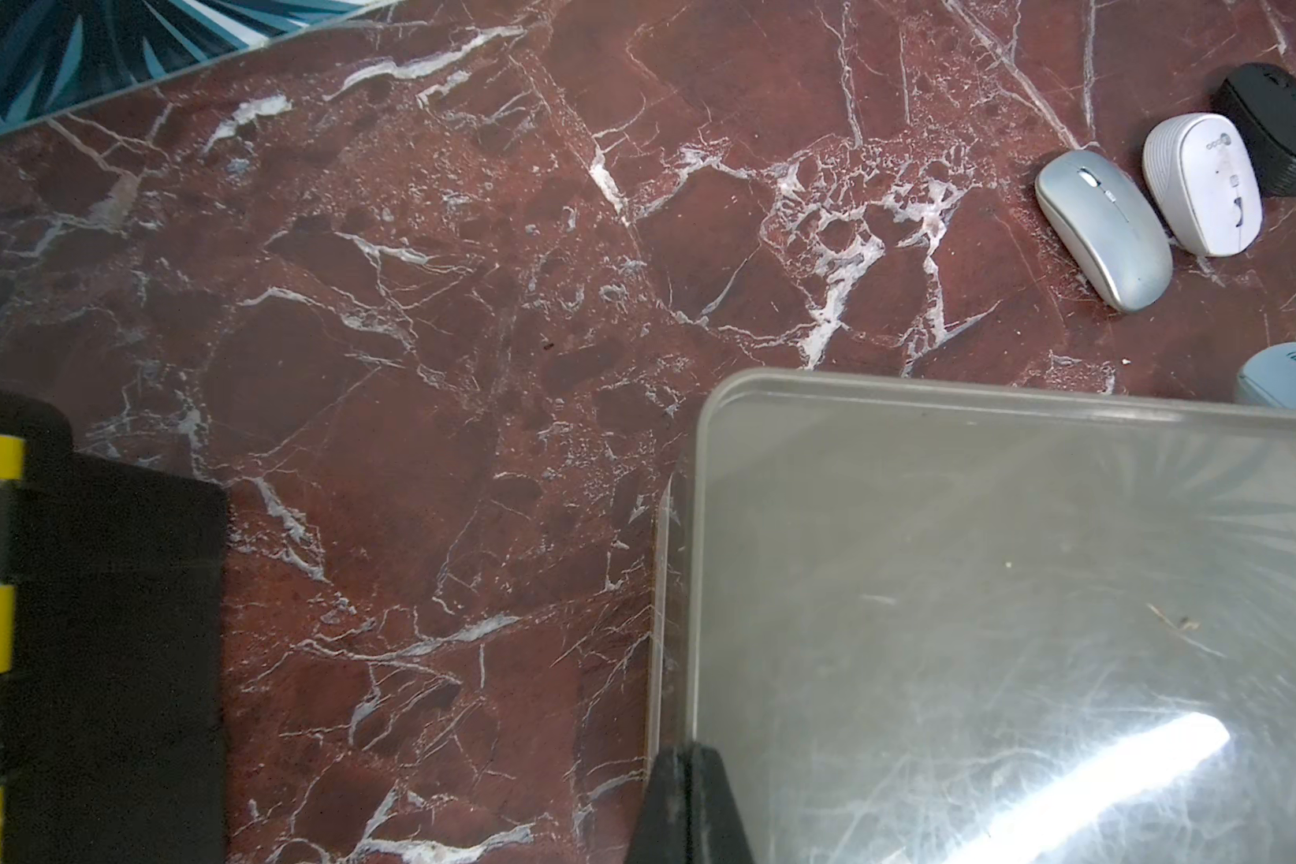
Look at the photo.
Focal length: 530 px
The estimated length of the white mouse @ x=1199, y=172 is 95 mm.
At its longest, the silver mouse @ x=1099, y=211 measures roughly 110 mm.
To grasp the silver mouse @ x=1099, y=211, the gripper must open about 58 mm.
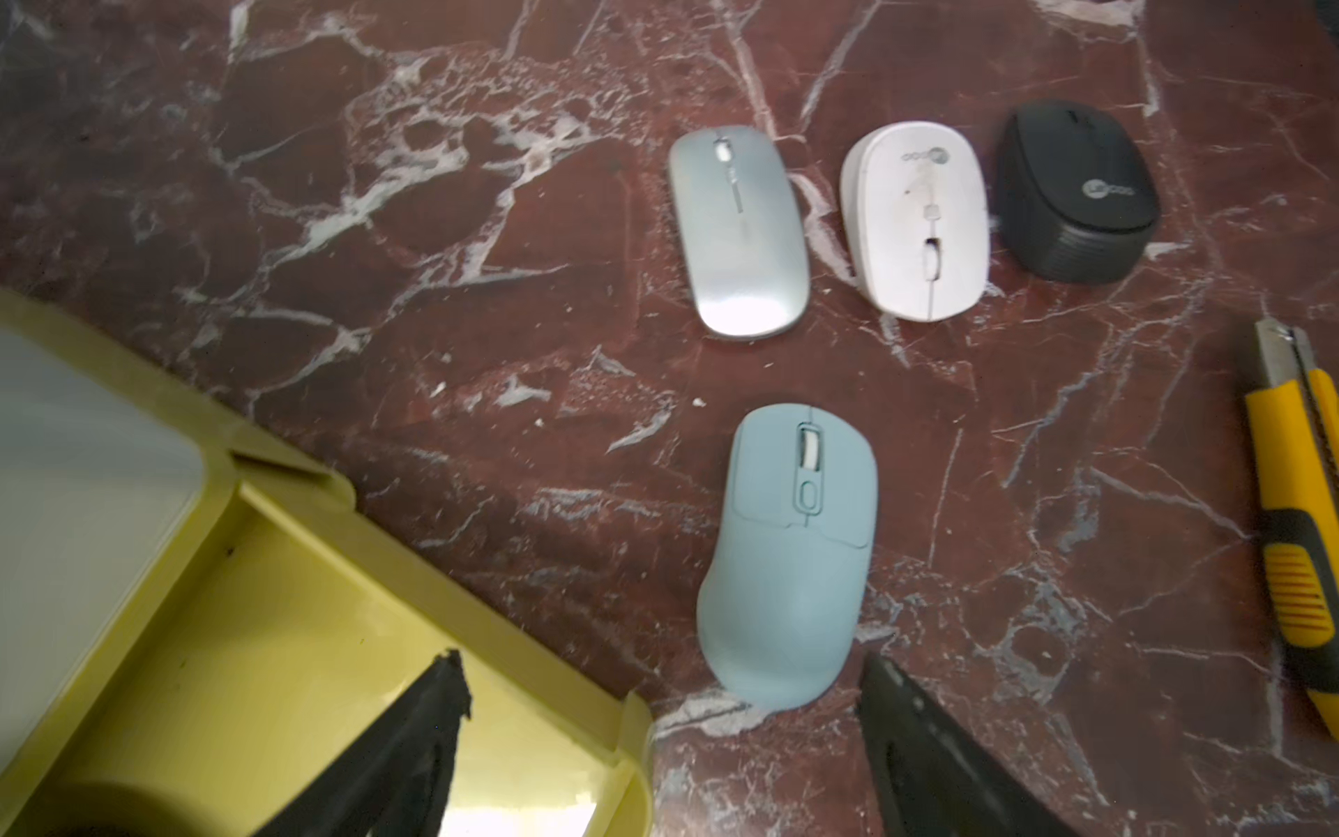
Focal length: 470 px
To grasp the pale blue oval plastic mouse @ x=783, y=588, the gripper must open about 54 mm.
